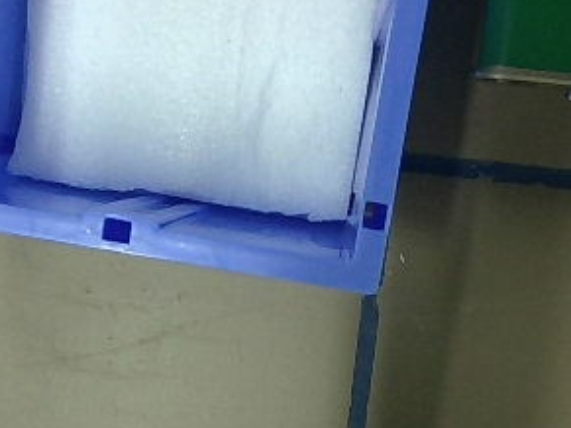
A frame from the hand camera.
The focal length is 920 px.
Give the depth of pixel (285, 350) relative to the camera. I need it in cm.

about 48.7 cm

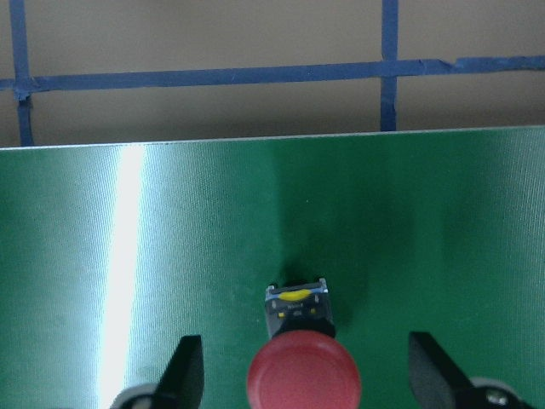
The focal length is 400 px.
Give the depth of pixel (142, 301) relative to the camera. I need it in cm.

about 20.9 cm

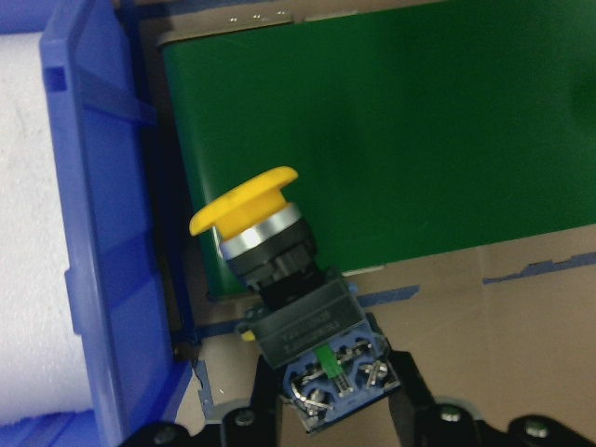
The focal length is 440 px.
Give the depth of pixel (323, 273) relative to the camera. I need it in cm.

about 14.8 cm

